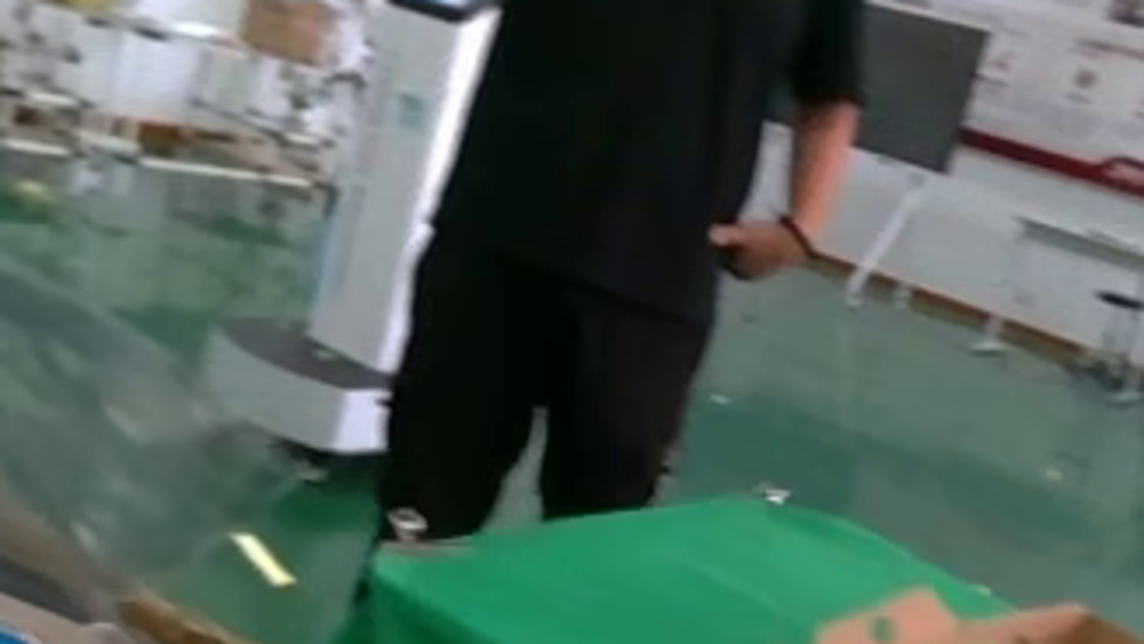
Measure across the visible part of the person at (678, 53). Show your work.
Physical span: about 48.2 cm
Opposite edges: (493, 33), (862, 74)
Span in pixels = sqrt((862 - 493)^2 + (74 - 33)^2) = 371 px
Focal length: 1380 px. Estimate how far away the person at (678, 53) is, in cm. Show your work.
Depth = focal length * physical span / span in pixels = 1380 * 48.2 / 371 = 179.3 cm
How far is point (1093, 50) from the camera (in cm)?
812.2
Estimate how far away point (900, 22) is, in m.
7.672
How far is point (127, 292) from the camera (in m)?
4.178
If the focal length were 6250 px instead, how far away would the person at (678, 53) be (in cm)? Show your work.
Depth = focal length * physical span / span in pixels = 6250 * 48.2 / 371 = 812.0 cm
